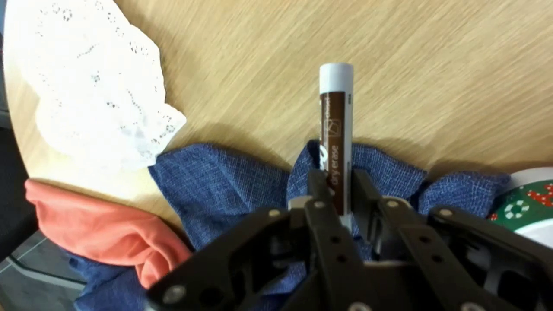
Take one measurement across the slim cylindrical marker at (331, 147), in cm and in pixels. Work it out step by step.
Real span ~ 1.6 cm
Edges: (319, 147), (351, 147)
Apparent span = 351 - 319 = 32 px
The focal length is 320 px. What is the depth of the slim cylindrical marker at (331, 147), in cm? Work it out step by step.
Depth = focal length * real span / apparent span = 320 * 1.6 / 32 = 16.0 cm
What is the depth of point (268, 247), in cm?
11.5
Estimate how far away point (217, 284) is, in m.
0.087
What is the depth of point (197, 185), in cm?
39.4
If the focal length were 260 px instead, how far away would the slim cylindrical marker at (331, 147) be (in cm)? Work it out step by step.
Depth = focal length * real span / apparent span = 260 * 1.6 / 32 = 13.0 cm
